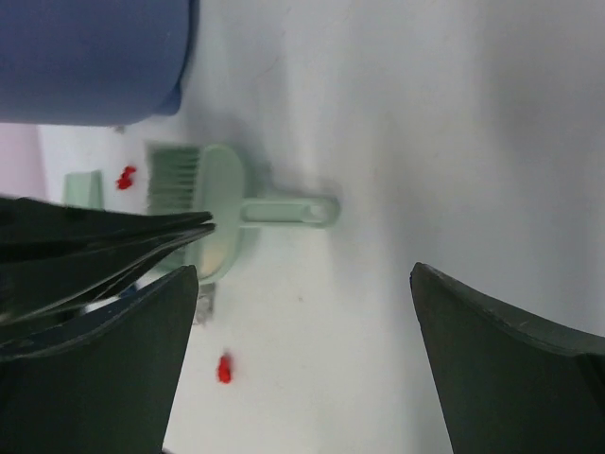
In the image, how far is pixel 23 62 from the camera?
0.267 metres

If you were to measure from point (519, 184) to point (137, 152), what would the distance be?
1.420ft

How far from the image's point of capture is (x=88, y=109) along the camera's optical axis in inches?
13.04

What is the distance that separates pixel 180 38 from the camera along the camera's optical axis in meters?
0.331

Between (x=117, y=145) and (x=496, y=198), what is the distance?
0.491m

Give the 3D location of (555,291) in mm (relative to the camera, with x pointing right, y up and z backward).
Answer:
(115, -29, -169)

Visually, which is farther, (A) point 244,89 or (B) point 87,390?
(A) point 244,89

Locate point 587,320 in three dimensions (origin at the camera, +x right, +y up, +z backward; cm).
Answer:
(12.4, -4.0, -16.2)

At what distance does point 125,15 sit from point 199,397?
38.3 cm

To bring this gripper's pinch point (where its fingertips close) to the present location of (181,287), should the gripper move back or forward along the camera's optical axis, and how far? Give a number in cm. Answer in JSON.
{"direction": "back", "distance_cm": 1.8}

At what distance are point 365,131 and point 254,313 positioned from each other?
186 millimetres

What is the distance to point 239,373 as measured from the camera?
355 millimetres

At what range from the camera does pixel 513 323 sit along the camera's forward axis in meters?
0.084

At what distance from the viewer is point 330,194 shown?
25.5 centimetres

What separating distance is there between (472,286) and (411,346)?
0.183ft

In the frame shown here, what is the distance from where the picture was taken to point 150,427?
10.5cm

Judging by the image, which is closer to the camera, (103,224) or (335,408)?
(103,224)

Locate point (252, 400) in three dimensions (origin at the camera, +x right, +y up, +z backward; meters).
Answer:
(-0.051, -0.160, -0.345)

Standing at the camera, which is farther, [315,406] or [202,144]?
[202,144]

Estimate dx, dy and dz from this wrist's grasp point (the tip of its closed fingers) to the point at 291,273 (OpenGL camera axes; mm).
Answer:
(-11, -18, -141)

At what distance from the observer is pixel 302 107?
0.265m

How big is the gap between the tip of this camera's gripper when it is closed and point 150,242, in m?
0.096

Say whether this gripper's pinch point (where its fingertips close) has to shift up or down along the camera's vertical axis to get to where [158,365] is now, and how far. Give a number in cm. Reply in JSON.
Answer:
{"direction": "down", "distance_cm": 2.4}

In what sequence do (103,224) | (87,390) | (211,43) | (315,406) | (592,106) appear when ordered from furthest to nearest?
(211,43) > (315,406) > (103,224) > (592,106) > (87,390)

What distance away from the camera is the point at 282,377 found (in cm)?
31.2

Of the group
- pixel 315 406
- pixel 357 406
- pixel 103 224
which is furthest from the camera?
pixel 315 406
